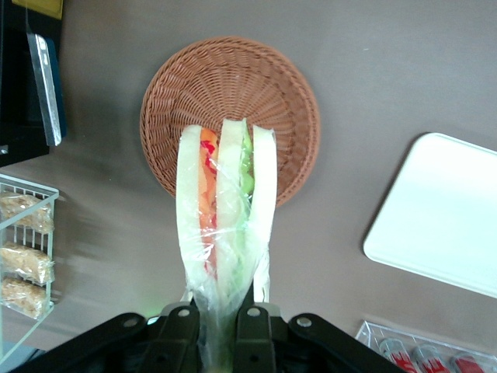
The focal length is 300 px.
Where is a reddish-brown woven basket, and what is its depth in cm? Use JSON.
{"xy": [235, 78], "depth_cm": 49.8}
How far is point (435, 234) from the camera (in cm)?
57.9
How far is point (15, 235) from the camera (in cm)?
63.7
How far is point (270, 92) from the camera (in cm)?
50.0
